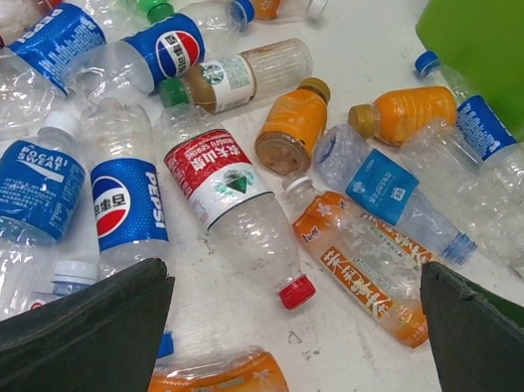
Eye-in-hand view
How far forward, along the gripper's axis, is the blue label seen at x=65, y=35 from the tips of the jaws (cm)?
~31.7 centimeters

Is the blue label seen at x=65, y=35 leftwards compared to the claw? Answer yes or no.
yes

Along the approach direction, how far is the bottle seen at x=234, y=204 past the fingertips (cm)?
~17.1 centimeters

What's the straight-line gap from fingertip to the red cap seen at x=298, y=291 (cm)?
~23.5 centimeters

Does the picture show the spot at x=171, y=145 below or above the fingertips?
above

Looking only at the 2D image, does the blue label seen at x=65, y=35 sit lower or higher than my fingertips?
higher

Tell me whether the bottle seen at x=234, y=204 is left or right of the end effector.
left

